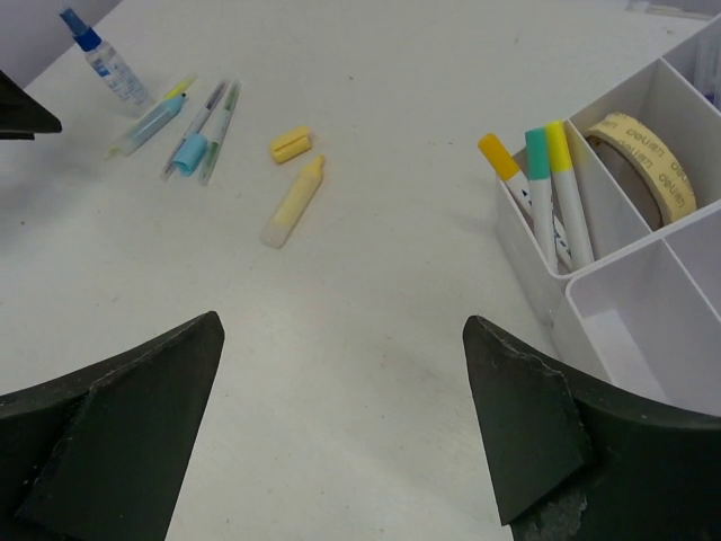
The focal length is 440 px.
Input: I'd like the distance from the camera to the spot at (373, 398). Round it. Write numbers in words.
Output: Twelve inches.
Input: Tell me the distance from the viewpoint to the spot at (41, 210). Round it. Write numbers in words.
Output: Twenty inches.
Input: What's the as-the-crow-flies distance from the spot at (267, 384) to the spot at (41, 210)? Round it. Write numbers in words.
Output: Fifteen inches.
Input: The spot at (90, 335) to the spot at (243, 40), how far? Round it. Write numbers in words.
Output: Sixteen inches.
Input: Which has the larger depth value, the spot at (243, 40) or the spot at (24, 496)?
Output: The spot at (243, 40).
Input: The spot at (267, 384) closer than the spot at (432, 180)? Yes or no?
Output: Yes.
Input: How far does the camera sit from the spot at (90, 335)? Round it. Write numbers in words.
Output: Sixteen inches.
